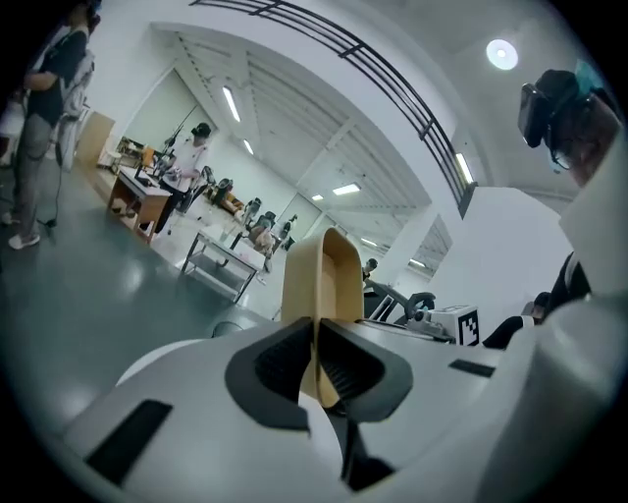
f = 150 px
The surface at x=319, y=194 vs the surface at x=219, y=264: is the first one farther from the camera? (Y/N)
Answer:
Y
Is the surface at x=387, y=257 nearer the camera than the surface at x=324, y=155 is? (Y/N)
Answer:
Y
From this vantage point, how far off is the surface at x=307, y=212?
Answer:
Roughly 5.32 meters from the viewpoint.
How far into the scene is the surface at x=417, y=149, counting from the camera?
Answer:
1.38 meters.
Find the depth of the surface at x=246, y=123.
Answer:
3.24 meters or so.
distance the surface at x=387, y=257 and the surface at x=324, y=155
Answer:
I'd say 2.22 meters.
